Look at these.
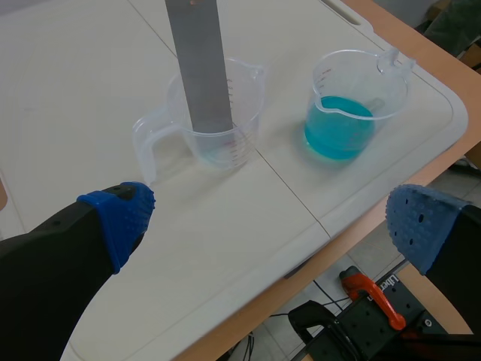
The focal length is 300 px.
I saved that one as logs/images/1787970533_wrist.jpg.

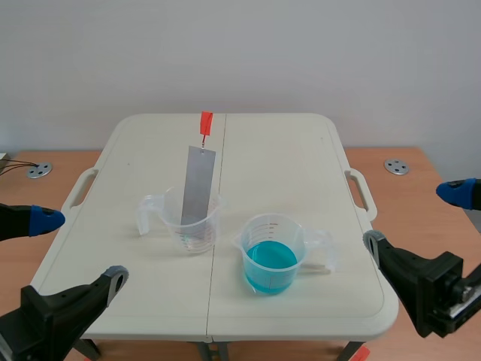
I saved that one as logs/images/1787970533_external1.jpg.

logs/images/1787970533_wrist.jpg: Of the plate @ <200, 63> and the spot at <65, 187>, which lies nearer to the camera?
the plate @ <200, 63>
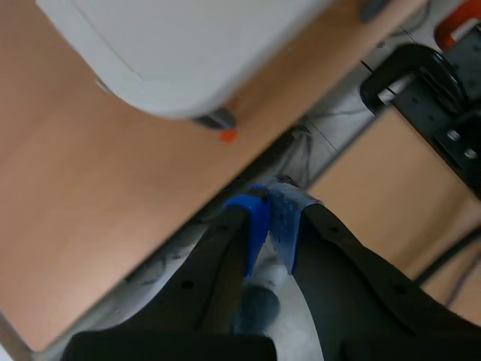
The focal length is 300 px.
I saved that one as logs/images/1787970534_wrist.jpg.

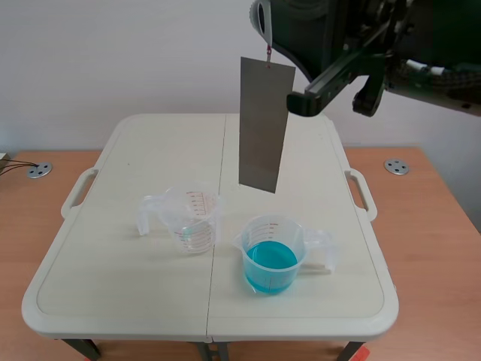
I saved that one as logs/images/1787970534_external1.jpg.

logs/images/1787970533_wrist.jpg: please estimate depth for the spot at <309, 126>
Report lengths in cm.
about 32 cm
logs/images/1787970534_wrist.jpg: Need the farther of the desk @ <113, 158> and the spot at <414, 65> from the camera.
the desk @ <113, 158>
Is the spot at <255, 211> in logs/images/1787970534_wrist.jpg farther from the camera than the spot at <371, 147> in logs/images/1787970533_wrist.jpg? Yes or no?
no
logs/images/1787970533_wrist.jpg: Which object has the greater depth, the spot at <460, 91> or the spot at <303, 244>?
the spot at <460, 91>
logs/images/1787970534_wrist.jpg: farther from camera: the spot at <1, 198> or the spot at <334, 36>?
the spot at <1, 198>
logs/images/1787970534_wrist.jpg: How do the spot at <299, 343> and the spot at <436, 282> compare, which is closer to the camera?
the spot at <436, 282>
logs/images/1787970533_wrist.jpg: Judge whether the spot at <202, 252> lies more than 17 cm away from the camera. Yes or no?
yes
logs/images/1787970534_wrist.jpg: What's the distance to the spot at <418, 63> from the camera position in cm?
about 36 cm
